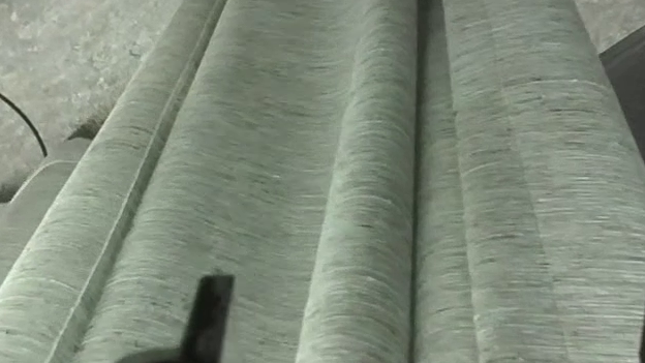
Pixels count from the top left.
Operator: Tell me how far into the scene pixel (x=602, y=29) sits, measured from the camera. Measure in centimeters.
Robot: Estimated at 134 cm.
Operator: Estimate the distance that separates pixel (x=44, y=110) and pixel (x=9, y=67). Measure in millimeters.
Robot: Somewhere around 105 mm.
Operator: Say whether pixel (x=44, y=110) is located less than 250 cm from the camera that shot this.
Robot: Yep.
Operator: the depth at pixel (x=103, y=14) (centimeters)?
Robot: Approximately 140 cm.
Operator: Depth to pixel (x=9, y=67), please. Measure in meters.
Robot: Estimated at 1.48 m.
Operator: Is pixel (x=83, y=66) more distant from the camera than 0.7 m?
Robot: Yep.
